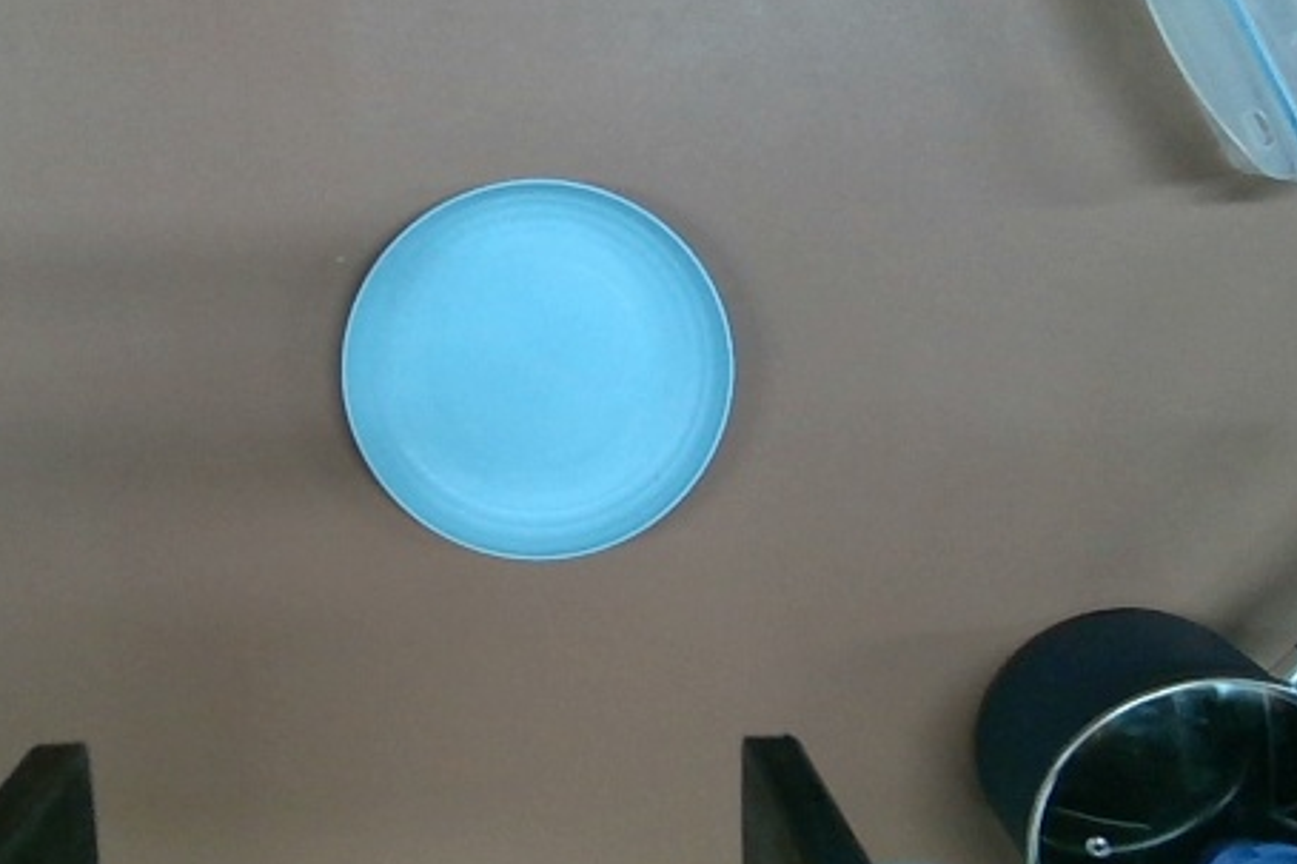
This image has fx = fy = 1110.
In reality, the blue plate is twenty centimetres wide.
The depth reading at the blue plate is fifty-eight centimetres.
